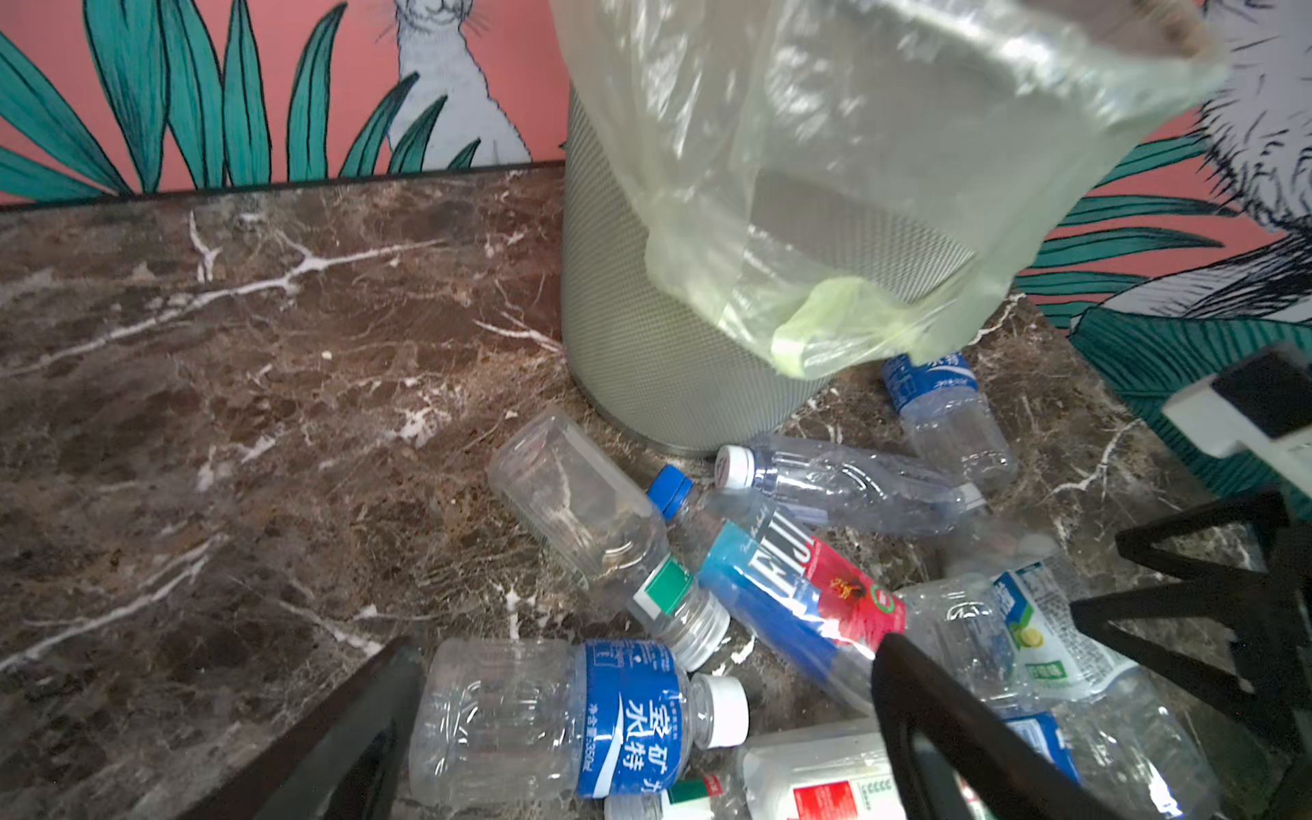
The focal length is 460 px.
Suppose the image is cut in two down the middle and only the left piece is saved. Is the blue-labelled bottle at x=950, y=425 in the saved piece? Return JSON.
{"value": "no"}

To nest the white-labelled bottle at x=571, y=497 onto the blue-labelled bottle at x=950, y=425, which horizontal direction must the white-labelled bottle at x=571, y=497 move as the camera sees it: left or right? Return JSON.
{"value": "right"}

